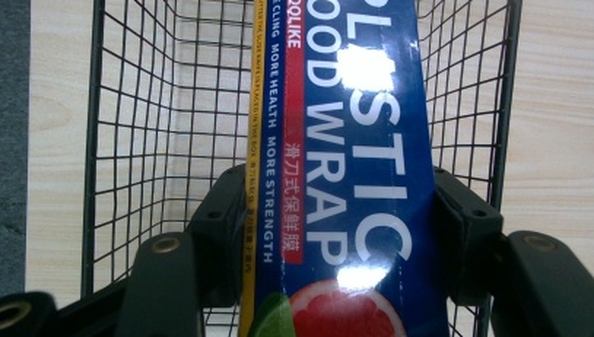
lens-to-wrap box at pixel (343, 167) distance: 7.5 cm
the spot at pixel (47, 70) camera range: 17.7 cm
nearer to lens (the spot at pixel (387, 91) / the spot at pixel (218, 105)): the spot at pixel (387, 91)
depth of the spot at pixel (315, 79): 8.1 cm
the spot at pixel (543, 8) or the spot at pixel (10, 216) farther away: the spot at pixel (10, 216)
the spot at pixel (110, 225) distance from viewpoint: 18.4 cm
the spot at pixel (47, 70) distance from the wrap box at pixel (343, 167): 18.9 cm
